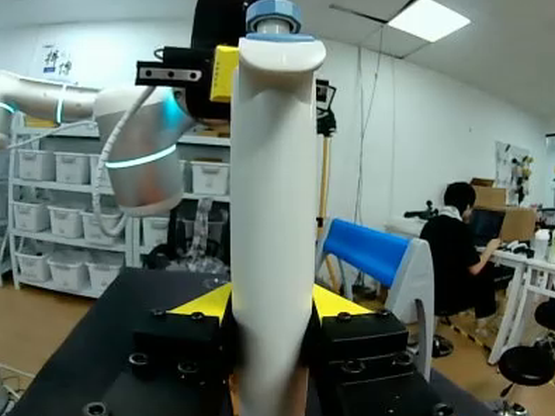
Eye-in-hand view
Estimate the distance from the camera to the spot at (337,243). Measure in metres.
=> 0.56
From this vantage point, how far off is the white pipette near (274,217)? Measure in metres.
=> 0.08
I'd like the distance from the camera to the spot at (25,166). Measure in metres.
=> 1.68
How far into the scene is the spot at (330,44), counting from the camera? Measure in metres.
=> 2.74
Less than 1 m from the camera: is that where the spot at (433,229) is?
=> no
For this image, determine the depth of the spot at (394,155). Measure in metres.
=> 3.00
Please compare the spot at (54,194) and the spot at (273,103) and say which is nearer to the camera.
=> spot at (273,103)
